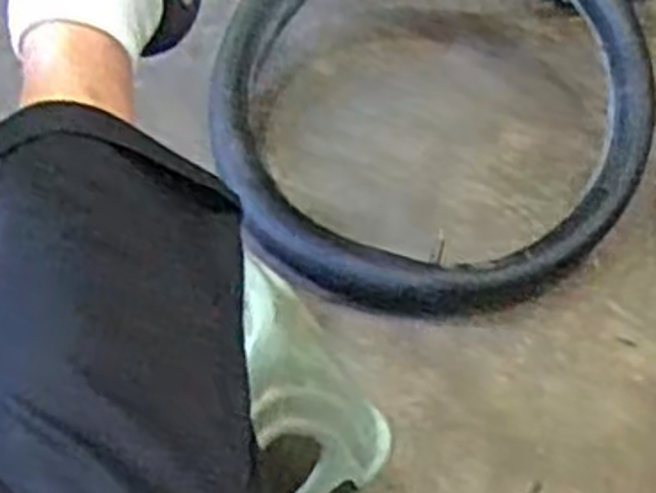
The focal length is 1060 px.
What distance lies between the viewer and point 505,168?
0.958 metres

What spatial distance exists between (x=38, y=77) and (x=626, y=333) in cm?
48.6

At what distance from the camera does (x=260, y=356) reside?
63.2 cm

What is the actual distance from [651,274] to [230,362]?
0.447 metres

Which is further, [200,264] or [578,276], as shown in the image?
[578,276]

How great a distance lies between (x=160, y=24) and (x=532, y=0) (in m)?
0.442

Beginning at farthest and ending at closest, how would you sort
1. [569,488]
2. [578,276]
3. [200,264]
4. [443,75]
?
[443,75] > [578,276] > [569,488] > [200,264]

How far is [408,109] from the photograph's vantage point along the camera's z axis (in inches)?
39.26

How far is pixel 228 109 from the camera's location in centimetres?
97.3

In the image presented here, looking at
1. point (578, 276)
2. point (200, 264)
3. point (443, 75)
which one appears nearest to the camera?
point (200, 264)

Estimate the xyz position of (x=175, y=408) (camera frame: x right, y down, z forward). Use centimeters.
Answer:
(-7.4, 8.1, 54.3)

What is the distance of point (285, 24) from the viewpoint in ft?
3.258

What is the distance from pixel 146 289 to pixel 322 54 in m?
0.491

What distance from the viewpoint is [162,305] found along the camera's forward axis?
581mm

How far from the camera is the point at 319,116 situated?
0.995 meters

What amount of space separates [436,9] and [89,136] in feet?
1.695

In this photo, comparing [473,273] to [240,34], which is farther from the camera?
[240,34]

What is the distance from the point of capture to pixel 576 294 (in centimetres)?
88.5

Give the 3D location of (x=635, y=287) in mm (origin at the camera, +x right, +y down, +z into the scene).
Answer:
(262, 34, 882)

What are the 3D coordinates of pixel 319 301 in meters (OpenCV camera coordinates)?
(-0.005, 0.046, 0.889)

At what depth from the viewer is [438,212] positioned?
937 mm

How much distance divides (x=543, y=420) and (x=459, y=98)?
329 millimetres

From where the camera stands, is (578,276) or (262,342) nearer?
(262,342)
